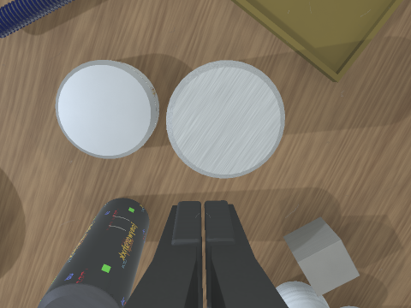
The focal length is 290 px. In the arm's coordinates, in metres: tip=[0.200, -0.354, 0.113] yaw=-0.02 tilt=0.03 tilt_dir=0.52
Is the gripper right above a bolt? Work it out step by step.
Bolt: pixel (44, 3)
Where the gripper would land: (197, 152)
Error right in the image ≈ -0.118 m
Error up in the image ≈ 0.103 m
Image right, in the arm's axes = (cos(yaw), sin(yaw)) = (cos(-0.02), sin(-0.02)) = (1.000, -0.020)
Image up, in the arm's axes = (-sin(yaw), cos(yaw)) = (0.020, 1.000)
Move = error right × image right + error up × image up = -0.118 × (1.000, -0.020) + 0.103 × (0.020, 1.000) = (-0.116, 0.105) m
Target = tip + move = (0.200, -0.354) + (-0.116, 0.105) = (0.084, -0.249) m
Distance to move = √((-0.116)² + 0.105²) = 0.156 m
Lined up (within 0.02 m)? 0.156 ≥ 0.02, so no
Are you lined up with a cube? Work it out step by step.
Cube: pixel (321, 256)
Where the gripper would land: (197, 152)
Error right in the image ≈ 0.115 m
Error up in the image ≈ -0.123 m
Image right, in the arm's axes = (cos(yaw), sin(yaw)) = (cos(-0.02), sin(-0.02)) = (1.000, -0.020)
Image up, in the arm's axes = (-sin(yaw), cos(yaw)) = (0.020, 1.000)
Move = error right × image right + error up × image up = 0.115 × (1.000, -0.020) + (-0.123) × (0.020, 1.000) = (0.113, -0.125) m
Target = tip + move = (0.200, -0.354) + (0.113, -0.125) = (0.313, -0.479) m
Distance to move = √(0.113² + (-0.125)²) = 0.169 m
Lined up (within 0.02 m)? 0.169 ≥ 0.02, so no
